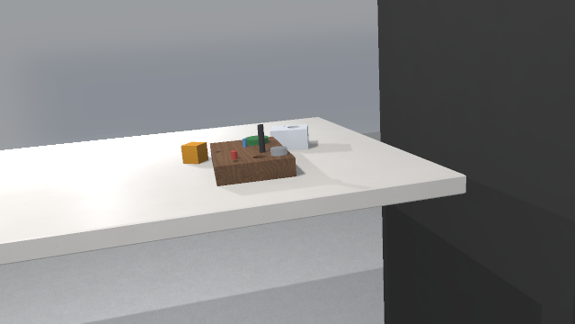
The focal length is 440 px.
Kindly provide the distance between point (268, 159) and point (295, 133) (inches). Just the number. 8.6
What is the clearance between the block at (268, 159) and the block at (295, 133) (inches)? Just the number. 0.3
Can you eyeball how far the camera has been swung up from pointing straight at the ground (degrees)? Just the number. 76
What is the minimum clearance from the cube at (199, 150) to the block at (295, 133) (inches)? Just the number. 5.2
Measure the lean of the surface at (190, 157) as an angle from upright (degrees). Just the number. 0
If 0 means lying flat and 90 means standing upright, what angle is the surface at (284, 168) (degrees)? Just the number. 90
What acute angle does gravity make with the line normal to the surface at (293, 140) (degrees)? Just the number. 90
